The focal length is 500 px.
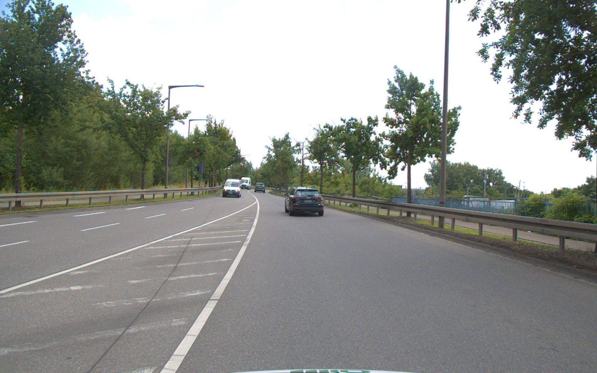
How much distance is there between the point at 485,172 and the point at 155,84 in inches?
1196

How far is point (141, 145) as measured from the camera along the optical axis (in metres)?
34.0

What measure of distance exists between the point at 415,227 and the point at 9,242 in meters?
12.9

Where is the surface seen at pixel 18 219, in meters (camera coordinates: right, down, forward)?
(-11.74, 1.42, 20.67)

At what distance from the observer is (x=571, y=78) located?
40.6ft

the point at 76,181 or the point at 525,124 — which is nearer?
the point at 525,124

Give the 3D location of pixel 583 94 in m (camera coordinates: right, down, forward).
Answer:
(6.92, -2.10, 12.38)

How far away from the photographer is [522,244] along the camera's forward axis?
12644 mm

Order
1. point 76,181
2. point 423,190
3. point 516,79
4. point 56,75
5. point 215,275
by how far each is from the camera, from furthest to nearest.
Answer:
point 76,181, point 423,190, point 56,75, point 516,79, point 215,275

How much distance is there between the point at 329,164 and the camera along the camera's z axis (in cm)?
4846

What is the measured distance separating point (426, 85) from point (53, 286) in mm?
19160

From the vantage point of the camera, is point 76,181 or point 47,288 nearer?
point 47,288

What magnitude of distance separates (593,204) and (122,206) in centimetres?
2402

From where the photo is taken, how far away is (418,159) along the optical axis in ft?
82.5

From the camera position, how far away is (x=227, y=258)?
1099 cm

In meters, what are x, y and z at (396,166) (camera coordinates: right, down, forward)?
(4.62, -0.79, 24.90)

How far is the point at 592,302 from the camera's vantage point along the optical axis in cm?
700

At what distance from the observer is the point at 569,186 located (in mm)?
16361

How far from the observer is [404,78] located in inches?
903

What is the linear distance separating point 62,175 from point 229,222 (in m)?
18.4

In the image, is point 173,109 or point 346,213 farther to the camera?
point 173,109

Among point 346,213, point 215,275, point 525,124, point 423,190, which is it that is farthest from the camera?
point 423,190

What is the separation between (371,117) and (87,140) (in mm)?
21349
